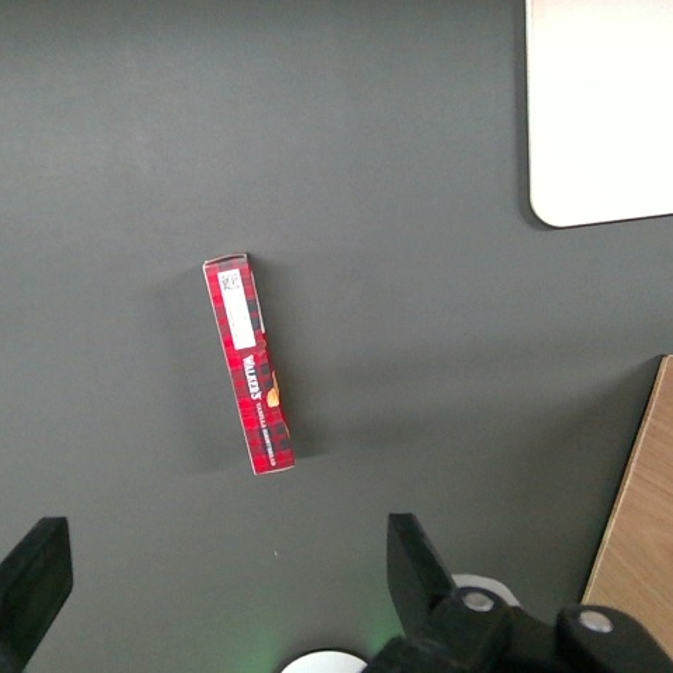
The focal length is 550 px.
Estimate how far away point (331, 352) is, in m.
0.614
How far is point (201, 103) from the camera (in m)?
0.560
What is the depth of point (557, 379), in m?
0.618
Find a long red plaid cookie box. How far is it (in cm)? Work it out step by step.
Location: (227, 274)
Edges: (224, 256), (277, 470)
Span in the image = sqrt((277 - 224)**2 + (470 - 256)**2) = 220 px
Actual span ~ 21.7 cm
Depth = focal length * actual span / span in the image = 550 * 21.7 / 220 = 54.2 cm
